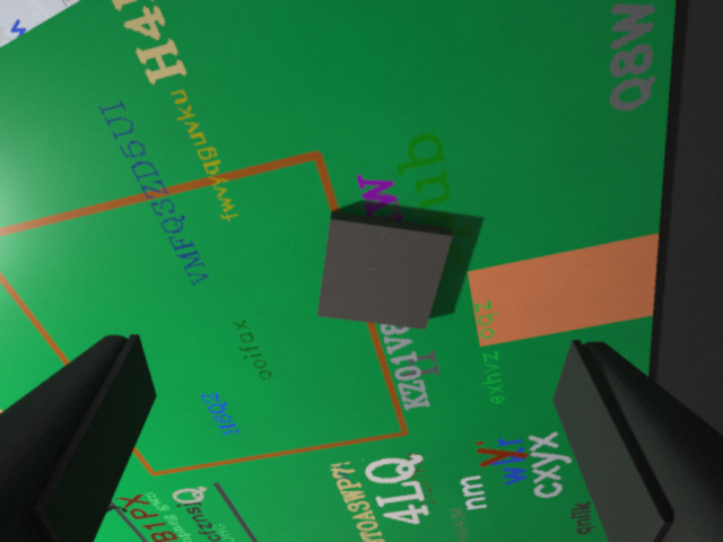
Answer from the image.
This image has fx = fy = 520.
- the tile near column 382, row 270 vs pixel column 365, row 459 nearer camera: tile near column 382, row 270
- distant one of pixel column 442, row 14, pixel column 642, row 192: pixel column 642, row 192
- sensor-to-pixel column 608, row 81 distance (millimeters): 170
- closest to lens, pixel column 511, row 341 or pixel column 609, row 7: pixel column 609, row 7
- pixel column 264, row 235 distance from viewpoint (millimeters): 203
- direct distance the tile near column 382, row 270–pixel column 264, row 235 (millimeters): 48
